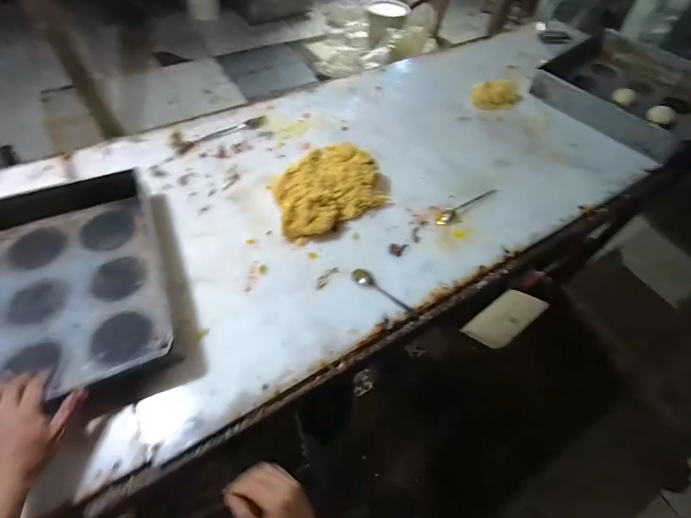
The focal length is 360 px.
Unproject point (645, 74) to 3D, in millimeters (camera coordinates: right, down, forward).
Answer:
(1135, -700, 1351)

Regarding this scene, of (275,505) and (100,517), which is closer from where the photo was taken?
(275,505)

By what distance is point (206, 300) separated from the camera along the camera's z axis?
604 mm

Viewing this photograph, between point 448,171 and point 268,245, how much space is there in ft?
1.543

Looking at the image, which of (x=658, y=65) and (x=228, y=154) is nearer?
(x=228, y=154)

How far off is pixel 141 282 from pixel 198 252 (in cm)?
10.7

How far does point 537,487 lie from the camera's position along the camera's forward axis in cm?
127.0

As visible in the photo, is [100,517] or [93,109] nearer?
[100,517]

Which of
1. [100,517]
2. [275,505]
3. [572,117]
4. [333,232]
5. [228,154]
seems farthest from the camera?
[572,117]

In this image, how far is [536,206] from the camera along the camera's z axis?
0.781m

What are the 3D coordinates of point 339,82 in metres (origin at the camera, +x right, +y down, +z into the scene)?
(-0.018, -0.539, 1.089)

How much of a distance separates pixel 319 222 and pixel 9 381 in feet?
1.618

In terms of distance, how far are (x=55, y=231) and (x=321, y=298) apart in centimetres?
53.6

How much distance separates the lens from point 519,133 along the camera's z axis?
963 millimetres

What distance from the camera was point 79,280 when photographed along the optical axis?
0.617m

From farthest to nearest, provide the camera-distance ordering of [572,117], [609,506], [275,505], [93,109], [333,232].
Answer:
[93,109], [609,506], [572,117], [333,232], [275,505]

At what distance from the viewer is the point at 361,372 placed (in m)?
1.134

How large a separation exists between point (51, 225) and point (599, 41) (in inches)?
63.99

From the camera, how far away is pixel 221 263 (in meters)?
0.655

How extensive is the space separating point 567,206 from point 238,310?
73.6cm

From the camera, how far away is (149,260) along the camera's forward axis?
0.620 m

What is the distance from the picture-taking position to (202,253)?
0.664 m

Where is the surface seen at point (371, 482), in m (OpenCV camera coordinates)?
(0.090, 0.774, 1.239)
